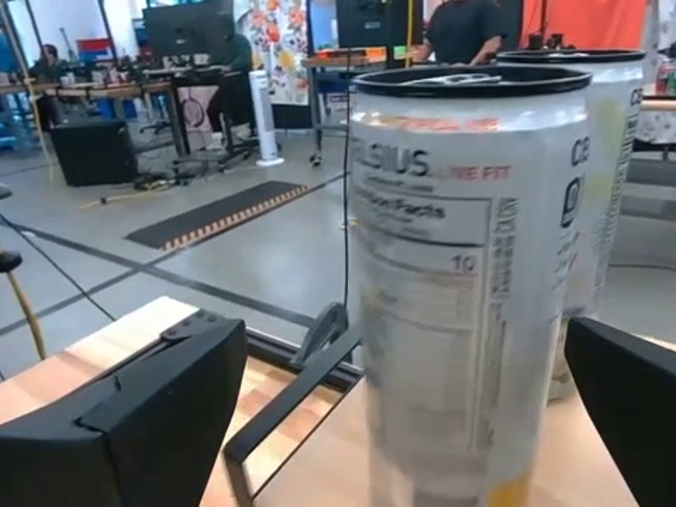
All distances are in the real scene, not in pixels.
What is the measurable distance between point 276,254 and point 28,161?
409.0cm

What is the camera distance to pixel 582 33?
3.392m

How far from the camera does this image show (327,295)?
224.5 cm

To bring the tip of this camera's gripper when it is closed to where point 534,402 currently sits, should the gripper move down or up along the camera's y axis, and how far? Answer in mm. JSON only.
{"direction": "down", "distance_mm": 21}

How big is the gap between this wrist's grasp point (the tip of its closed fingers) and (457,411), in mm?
27

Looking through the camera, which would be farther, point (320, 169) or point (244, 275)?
point (320, 169)

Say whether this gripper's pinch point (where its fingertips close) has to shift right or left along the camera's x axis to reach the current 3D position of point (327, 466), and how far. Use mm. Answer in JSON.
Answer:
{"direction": "left", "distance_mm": 22}

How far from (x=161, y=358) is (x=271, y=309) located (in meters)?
2.117

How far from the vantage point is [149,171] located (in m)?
4.376

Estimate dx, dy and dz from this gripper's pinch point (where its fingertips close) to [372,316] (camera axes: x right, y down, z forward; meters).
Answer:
(-0.008, -0.003, 0.013)

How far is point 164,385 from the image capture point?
0.073 m

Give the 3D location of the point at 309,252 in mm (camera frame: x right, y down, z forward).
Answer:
(-164, -4, 2706)

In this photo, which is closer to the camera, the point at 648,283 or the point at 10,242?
the point at 648,283

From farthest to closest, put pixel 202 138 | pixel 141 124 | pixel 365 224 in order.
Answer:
pixel 141 124 > pixel 202 138 > pixel 365 224

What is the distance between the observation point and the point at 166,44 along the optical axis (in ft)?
13.097

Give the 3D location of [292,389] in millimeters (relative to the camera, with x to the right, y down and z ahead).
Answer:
(-19, 57, 191)

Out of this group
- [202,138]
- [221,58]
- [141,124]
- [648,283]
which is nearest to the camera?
[648,283]

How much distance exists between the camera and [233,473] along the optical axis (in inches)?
6.63

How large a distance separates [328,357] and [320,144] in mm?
4823

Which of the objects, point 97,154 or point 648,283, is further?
point 97,154

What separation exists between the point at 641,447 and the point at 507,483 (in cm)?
6.1

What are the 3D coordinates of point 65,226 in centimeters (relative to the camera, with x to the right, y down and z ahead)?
(-197.2, -20.0, 343.2)

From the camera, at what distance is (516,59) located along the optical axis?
17.3 cm

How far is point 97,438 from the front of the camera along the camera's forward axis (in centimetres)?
5.9

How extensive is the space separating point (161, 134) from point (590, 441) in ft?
18.511

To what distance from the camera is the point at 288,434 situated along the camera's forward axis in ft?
1.313

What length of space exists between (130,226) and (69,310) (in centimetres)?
113.3
